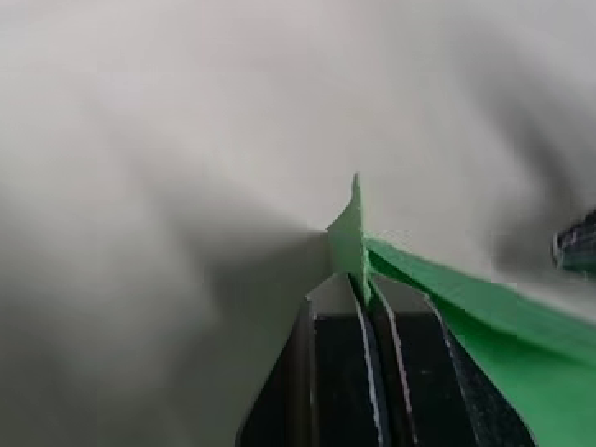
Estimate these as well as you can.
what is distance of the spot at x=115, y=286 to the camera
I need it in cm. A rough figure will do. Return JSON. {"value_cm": 12}
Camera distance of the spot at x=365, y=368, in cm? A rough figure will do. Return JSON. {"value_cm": 7}
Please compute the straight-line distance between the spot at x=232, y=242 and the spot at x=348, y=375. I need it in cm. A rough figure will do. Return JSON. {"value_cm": 7}
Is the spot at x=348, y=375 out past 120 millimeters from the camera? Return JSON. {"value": false}
